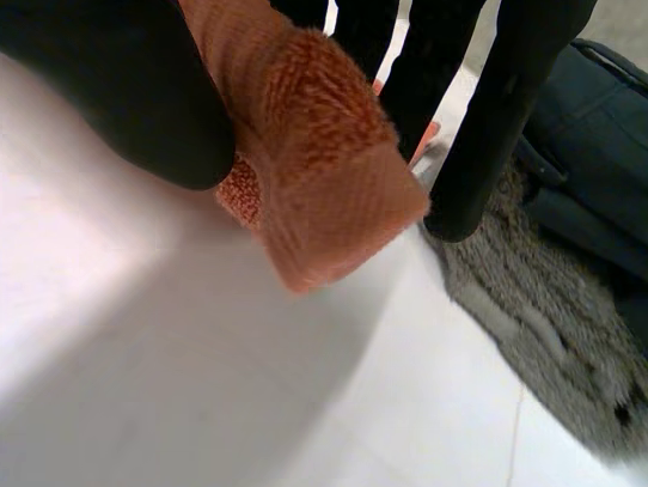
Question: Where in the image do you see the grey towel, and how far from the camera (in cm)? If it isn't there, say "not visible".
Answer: (x=549, y=327), 24.6 cm

